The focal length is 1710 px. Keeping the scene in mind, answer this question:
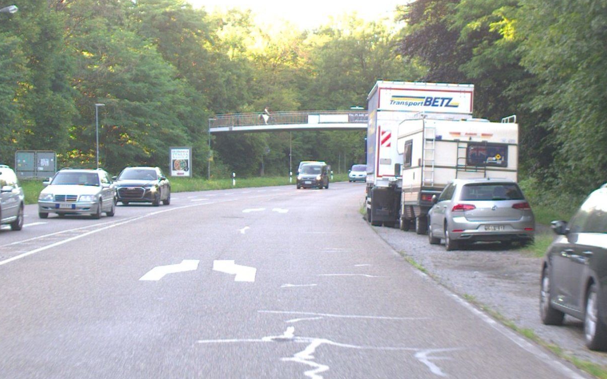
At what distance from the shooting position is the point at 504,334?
16.0 metres

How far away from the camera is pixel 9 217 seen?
36.2 metres

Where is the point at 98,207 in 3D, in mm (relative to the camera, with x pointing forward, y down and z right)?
(47857, 501, -5756)

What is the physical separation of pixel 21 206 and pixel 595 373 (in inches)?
984

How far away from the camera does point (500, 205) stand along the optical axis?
33669mm

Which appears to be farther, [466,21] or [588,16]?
[466,21]

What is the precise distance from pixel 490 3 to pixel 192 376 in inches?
1746

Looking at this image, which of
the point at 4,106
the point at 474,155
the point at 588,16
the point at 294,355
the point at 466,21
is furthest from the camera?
the point at 4,106

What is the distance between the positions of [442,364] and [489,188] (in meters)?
20.4

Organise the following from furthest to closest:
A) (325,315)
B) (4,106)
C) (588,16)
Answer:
1. (4,106)
2. (588,16)
3. (325,315)

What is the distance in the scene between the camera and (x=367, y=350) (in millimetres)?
14301

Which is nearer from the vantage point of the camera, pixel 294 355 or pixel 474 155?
pixel 294 355

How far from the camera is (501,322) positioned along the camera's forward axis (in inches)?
679

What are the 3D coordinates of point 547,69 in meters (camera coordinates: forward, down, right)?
(49.17, -3.43, 6.96)

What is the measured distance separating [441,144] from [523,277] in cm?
1391

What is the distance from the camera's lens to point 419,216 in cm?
4240

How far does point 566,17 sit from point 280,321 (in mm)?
29808

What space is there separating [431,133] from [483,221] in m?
7.44

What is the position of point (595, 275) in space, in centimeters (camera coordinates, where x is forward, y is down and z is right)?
(1430, 71, 242)

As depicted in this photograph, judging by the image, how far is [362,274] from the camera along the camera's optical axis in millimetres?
24311

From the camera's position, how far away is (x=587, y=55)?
4128 cm

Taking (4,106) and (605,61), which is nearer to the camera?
(605,61)

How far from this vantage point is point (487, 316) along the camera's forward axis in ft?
58.8
